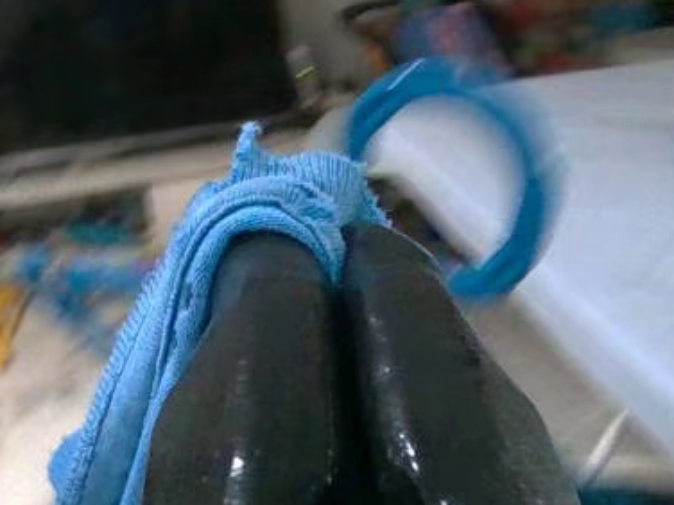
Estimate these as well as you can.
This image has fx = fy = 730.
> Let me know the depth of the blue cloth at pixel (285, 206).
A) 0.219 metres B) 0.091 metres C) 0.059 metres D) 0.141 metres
B)
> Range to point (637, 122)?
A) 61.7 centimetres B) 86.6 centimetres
B)
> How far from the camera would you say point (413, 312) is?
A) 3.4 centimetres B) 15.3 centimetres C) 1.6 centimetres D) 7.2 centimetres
D)
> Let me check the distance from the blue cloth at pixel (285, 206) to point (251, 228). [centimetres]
0.6 centimetres
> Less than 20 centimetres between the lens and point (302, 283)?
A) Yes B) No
A)
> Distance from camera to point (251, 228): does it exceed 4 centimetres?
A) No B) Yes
B)
